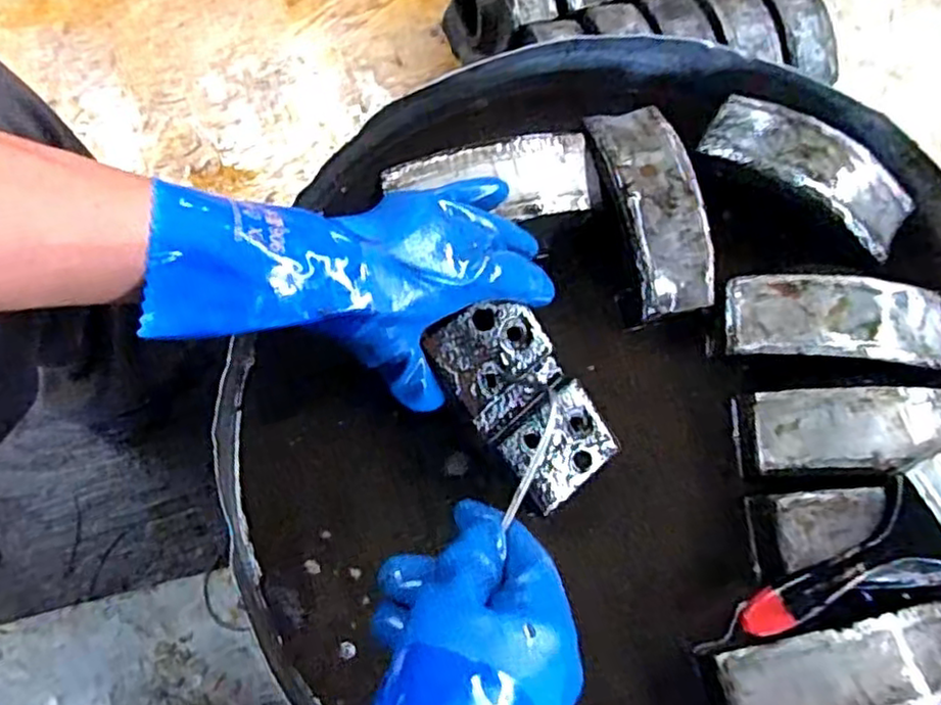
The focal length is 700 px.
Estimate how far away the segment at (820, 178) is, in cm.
51.8
